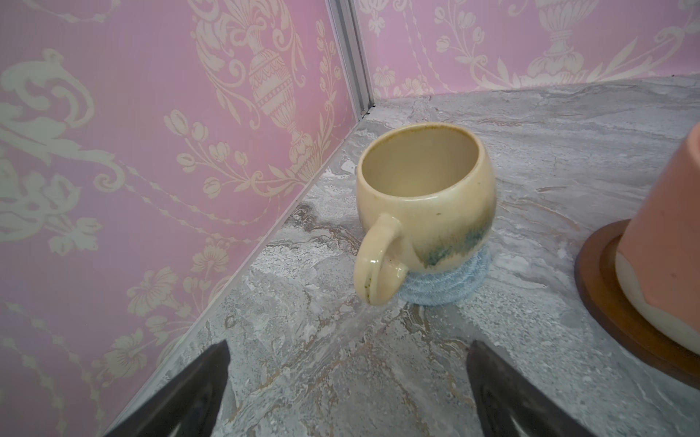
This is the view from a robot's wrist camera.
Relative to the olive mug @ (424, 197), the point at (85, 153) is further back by 69 mm.
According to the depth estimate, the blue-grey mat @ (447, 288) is 195 mm from the camera.
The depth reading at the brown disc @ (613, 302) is 155 mm.
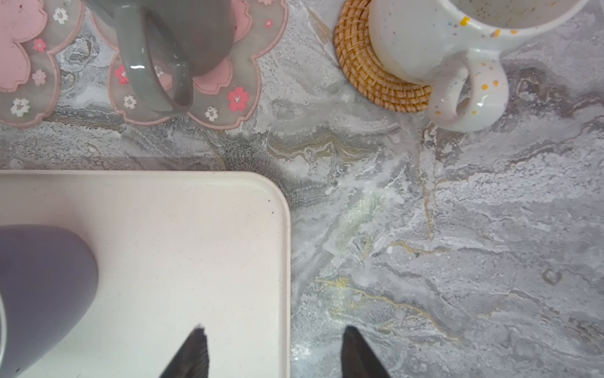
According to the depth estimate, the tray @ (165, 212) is 227 mm from the camera.
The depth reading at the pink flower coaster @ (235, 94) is 230 mm.
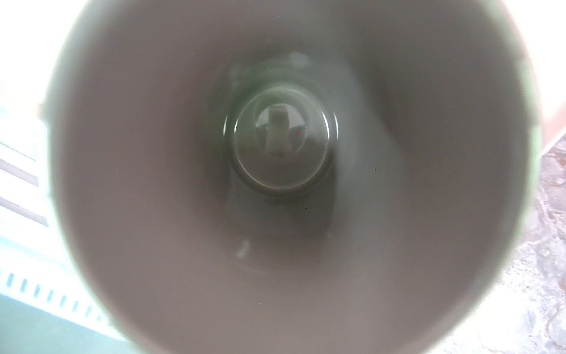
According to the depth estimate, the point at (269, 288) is 79 mm from the camera.
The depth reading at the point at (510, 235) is 48 mm.
